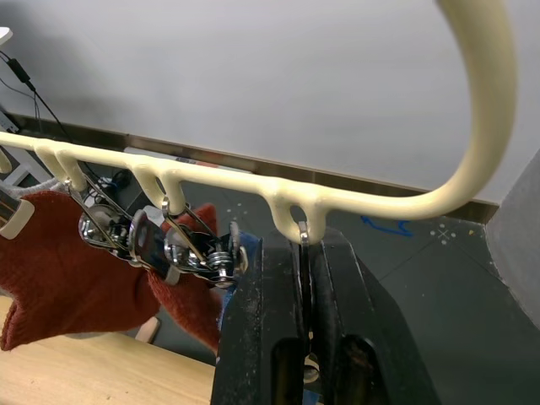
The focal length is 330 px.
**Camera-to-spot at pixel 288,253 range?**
0.078 m

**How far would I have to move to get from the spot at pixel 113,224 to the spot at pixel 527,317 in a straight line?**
1.076 m

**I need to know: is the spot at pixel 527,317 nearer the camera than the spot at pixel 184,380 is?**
no

